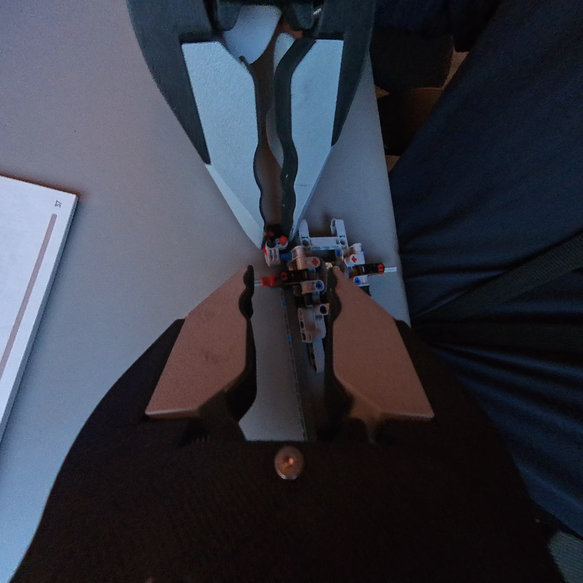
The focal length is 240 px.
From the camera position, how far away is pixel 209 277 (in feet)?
0.53

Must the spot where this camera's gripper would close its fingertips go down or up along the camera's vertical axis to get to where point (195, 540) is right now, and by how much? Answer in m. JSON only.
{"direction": "down", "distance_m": 0.056}

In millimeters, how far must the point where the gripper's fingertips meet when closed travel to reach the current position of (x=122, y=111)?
147

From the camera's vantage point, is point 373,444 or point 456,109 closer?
point 373,444

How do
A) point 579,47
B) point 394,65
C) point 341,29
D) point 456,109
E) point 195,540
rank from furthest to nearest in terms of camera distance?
1. point 394,65
2. point 456,109
3. point 579,47
4. point 341,29
5. point 195,540

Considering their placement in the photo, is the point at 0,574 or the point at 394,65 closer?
the point at 0,574

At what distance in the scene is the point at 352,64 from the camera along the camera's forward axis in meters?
0.11

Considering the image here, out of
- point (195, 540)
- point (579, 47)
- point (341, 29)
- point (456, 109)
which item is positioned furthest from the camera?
point (456, 109)

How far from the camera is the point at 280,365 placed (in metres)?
0.17

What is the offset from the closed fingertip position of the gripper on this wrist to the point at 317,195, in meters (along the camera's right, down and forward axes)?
(0.022, -0.066, 0.054)

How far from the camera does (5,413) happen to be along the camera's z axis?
0.374 feet

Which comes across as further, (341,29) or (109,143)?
(109,143)

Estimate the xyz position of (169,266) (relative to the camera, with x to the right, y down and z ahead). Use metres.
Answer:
(-0.077, -0.016, 0.154)

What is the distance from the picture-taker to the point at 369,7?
0.10 meters

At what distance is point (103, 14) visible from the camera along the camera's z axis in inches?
6.31

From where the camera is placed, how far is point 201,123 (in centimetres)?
10.3

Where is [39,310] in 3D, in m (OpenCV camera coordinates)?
(-0.128, 0.010, 0.125)

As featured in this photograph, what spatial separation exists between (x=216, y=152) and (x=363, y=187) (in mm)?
157

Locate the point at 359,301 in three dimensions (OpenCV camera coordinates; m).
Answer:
(0.029, 0.004, 0.103)

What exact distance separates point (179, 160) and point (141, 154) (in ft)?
0.07

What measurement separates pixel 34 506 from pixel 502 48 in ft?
1.19

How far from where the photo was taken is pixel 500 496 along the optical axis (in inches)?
1.91

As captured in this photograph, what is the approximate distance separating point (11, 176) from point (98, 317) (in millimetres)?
87

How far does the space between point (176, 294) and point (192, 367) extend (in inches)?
3.62

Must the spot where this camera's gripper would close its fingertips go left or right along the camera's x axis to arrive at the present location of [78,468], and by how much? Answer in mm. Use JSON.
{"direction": "left", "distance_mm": 45}

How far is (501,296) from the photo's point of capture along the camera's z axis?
0.15 metres

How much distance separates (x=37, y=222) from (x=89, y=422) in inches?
5.10
